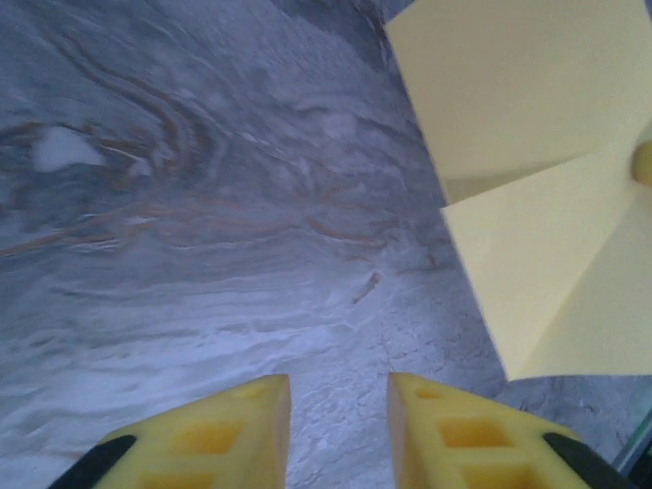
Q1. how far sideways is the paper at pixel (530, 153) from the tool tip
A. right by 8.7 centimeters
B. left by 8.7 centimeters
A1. A

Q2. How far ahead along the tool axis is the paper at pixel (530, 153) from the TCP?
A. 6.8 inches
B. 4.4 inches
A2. B

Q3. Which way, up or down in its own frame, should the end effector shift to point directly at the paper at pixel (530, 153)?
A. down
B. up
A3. B

